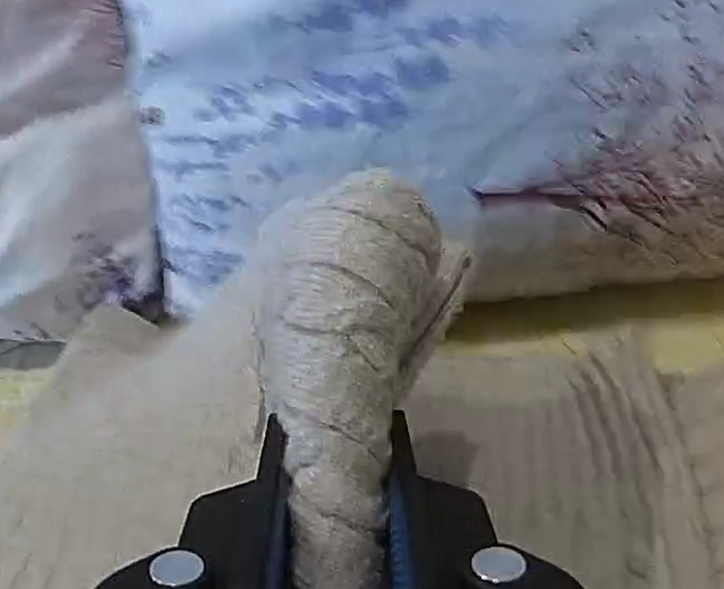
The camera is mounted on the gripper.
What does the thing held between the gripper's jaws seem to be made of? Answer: It seems to be made of soft, beige fabric bunched up into folds.
Need depth of pixel x=313, y=294 from the camera. No need to be exact. Write numbers in words. Answer: Twelve centimetres
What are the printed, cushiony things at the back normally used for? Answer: Resting your head on
Say whether pixel x=469, y=103 is located less than 10 centimetres from the camera that shot this. True or false? Answer: False
Identify whichever of the spot at x=350, y=316 and pixel x=187, y=153 lies farther from the camera. Answer: Pixel x=187, y=153
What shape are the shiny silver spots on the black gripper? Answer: Round, like small discs
